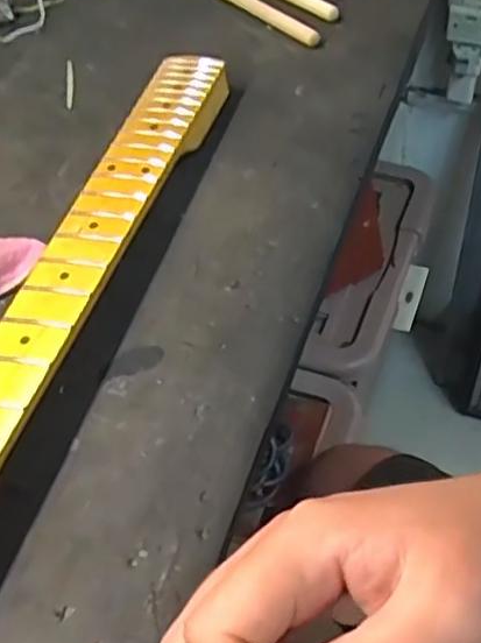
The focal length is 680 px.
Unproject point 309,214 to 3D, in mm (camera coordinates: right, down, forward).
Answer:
(55, -79, 523)

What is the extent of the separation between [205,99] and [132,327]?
0.218 meters

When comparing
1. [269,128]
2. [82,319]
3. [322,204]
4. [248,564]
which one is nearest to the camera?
[248,564]

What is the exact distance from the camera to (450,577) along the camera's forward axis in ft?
0.667

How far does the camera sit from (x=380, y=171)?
1119 millimetres

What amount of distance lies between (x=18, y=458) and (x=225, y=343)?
14.0 centimetres

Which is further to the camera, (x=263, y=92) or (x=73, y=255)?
(x=263, y=92)

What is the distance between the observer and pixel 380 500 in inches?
9.02

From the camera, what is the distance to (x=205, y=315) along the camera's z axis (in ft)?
1.540

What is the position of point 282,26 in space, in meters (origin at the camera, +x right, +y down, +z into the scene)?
(0.045, -0.280, 0.678)

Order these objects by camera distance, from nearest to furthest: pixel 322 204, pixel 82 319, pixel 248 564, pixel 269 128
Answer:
pixel 248 564, pixel 82 319, pixel 322 204, pixel 269 128

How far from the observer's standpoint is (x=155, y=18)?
0.705 metres

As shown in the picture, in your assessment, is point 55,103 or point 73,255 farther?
point 55,103

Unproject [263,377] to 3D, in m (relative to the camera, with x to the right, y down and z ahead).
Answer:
(0.017, 0.037, 0.436)

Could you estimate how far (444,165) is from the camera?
3.488 feet

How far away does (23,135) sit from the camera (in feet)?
2.006

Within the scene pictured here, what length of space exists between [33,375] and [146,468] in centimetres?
8.2

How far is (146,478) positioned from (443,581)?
0.226 metres

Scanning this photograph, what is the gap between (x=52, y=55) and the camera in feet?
2.234

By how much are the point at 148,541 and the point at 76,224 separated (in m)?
0.226

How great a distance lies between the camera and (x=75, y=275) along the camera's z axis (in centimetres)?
45.7

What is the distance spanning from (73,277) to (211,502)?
0.561 feet
